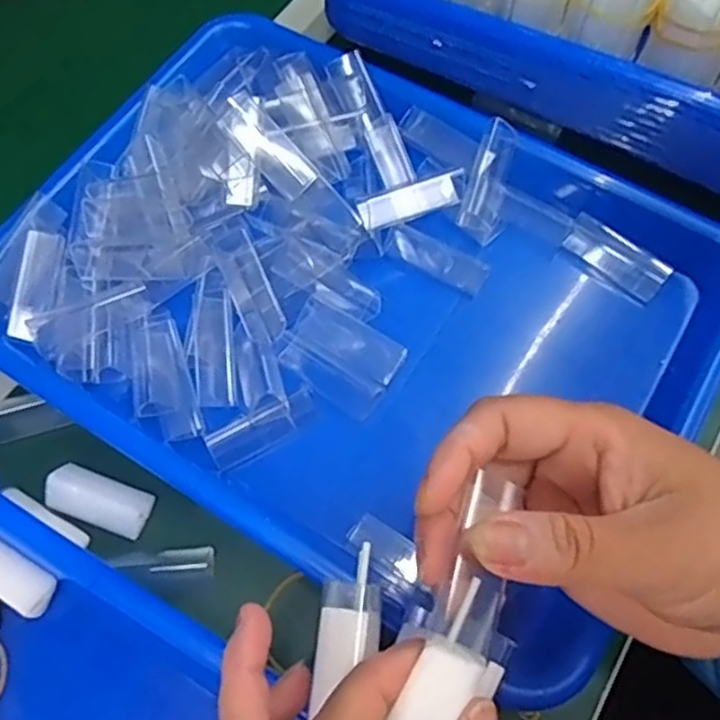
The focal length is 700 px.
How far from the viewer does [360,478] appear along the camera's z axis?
32.0 centimetres

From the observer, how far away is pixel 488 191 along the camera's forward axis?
0.371 meters

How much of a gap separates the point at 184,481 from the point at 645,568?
180 mm

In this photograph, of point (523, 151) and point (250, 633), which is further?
point (523, 151)

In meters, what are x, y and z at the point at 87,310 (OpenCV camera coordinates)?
(-0.131, -0.024, 0.332)

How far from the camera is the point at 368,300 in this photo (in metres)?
0.347

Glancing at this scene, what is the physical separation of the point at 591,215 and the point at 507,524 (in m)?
0.219

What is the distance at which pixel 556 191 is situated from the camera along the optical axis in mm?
372

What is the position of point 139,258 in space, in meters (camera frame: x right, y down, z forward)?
(-0.108, -0.049, 0.339)

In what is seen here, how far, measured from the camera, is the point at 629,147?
14.70 inches

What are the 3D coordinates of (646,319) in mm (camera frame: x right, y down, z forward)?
(145, -20, 360)

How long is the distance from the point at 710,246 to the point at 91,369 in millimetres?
310

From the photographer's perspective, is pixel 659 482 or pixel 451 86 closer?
pixel 659 482

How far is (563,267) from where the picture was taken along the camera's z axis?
1.219ft

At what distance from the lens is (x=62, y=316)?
32.8cm

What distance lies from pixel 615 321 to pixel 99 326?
25.6 centimetres

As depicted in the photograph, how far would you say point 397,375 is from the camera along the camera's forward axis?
1.108 ft

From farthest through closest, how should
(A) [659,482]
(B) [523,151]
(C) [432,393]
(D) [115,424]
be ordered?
(B) [523,151] > (C) [432,393] > (D) [115,424] > (A) [659,482]

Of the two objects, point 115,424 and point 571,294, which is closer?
point 115,424

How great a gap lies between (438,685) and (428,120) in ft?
0.955

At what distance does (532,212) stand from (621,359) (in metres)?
0.089

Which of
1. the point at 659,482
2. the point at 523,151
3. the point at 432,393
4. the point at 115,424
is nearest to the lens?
the point at 659,482

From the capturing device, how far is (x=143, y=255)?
33.9 cm
